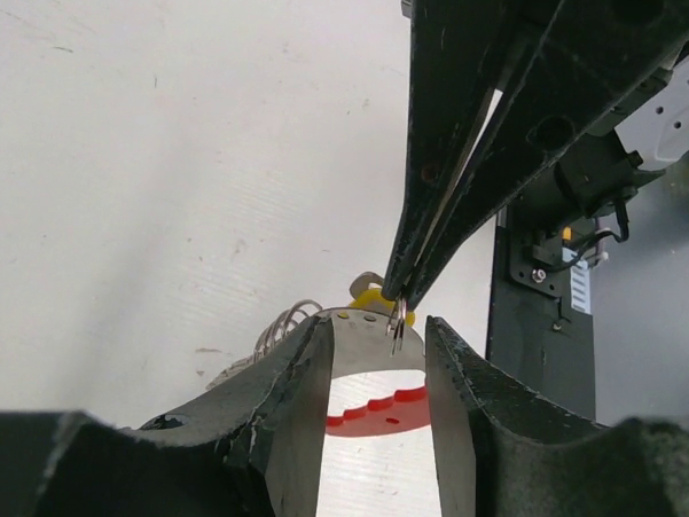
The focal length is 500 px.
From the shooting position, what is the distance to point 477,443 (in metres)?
0.066

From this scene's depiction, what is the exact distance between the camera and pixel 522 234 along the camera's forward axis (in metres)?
0.518

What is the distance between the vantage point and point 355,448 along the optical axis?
36.9 cm

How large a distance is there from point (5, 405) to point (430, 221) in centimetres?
29.5

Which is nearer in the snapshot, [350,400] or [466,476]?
[466,476]

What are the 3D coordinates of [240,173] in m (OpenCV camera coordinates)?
(-0.086, -0.071, 0.425)

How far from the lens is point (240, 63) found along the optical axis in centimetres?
46.9

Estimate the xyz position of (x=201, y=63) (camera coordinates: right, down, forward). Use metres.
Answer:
(-0.126, -0.172, 0.453)

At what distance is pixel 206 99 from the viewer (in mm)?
441

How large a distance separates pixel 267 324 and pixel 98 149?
183 millimetres

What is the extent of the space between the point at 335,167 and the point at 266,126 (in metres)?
0.071

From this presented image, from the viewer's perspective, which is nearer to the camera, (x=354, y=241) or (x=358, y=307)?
(x=358, y=307)

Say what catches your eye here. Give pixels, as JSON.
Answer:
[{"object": "red band", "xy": [383, 415]}]

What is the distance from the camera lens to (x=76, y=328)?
13.14 inches

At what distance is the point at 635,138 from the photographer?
39.3 cm

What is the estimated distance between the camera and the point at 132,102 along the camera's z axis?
1.354ft

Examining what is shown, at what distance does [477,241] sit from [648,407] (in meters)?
0.258

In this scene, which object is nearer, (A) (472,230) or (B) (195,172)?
(A) (472,230)
